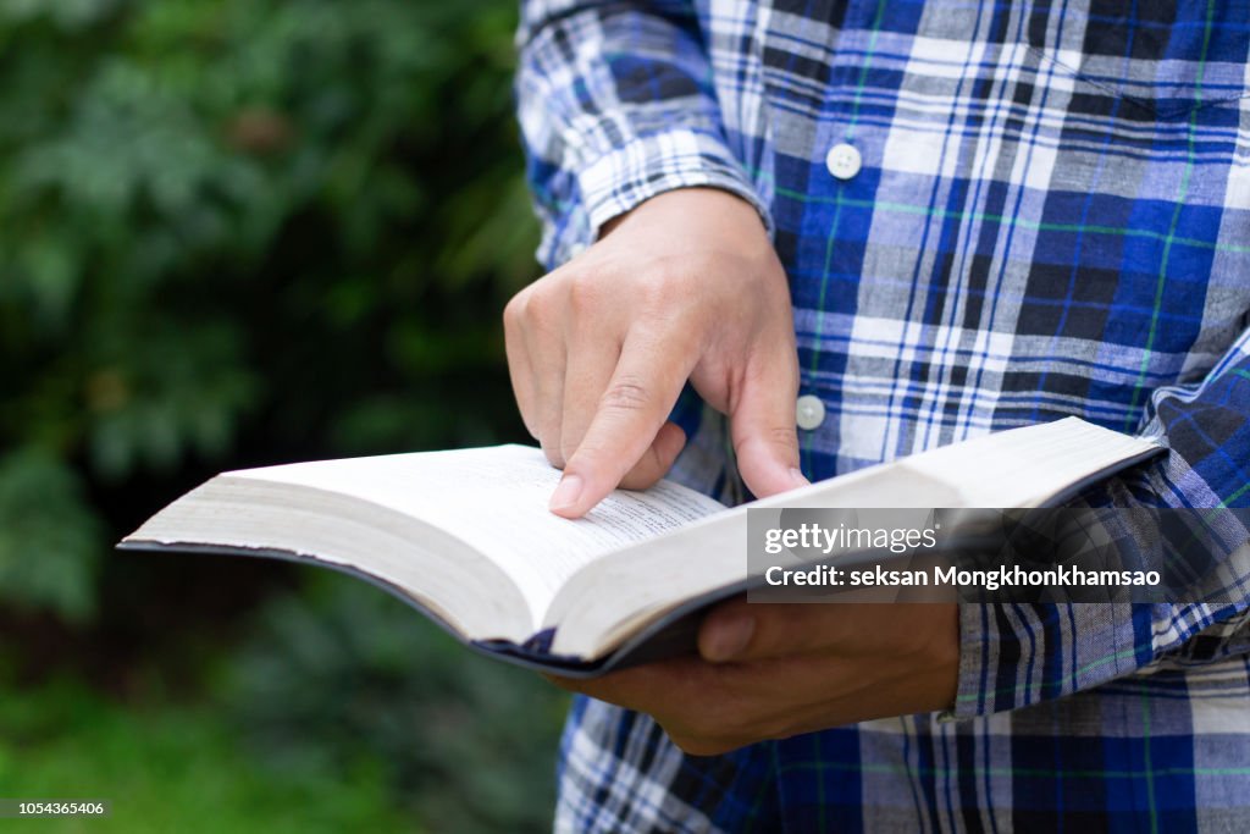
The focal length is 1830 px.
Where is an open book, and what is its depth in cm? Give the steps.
Pixel: (591, 561)
Opposite edges: (119, 545), (1154, 448)
Size in pixels = √((1154 - 119)² + (545 - 448)²) = 1040 px
True size ≈ 29.0 cm
Distance = focal length × true size / size in pixels = 1830 × 29.0 / 1040 = 51.0 cm
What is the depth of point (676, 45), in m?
0.68
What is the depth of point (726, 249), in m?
0.59
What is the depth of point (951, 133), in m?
0.59
